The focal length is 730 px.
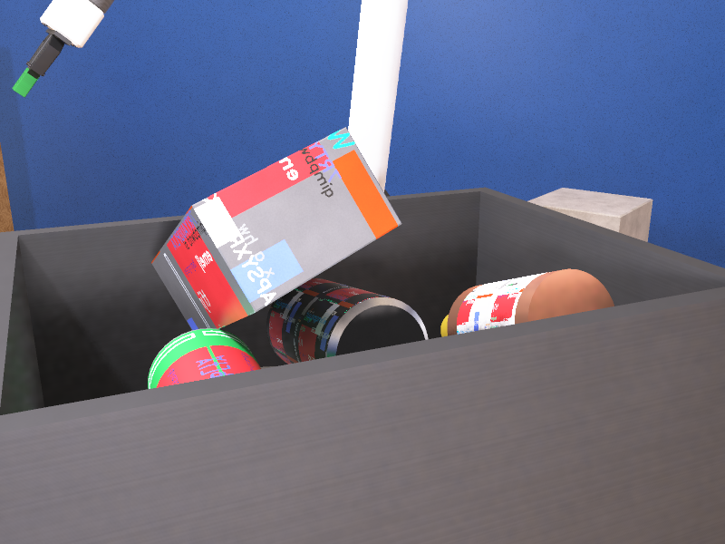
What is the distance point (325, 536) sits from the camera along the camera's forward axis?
1.055 ft

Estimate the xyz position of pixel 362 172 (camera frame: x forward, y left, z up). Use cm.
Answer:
(39.7, 0.0, 5.4)

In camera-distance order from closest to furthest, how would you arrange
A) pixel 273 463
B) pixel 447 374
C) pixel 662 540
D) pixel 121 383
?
pixel 273 463, pixel 447 374, pixel 662 540, pixel 121 383

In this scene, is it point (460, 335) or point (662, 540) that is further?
point (662, 540)

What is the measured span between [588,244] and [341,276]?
0.20 metres

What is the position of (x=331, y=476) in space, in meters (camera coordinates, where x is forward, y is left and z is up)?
(0.313, 0.014, -0.088)

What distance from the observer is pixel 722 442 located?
0.41m

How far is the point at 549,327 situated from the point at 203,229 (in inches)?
6.91

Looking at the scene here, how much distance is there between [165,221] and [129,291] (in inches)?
2.34

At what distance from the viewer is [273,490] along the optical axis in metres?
0.30

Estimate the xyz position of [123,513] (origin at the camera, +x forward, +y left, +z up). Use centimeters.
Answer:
(28.0, 9.2, -9.3)

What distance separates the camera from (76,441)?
0.26 m

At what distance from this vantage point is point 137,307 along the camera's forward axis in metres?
0.55

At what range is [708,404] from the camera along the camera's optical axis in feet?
1.31

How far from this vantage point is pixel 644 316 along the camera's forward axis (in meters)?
0.36

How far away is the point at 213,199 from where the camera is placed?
1.186 feet

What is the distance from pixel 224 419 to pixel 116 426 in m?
0.04

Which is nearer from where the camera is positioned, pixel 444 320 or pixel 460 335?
pixel 460 335

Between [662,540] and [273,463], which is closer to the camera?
[273,463]

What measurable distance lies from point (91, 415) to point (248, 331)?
1.078 ft

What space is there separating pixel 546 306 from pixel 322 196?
0.521 feet

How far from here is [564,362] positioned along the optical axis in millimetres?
348

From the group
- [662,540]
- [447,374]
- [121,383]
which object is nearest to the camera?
[447,374]
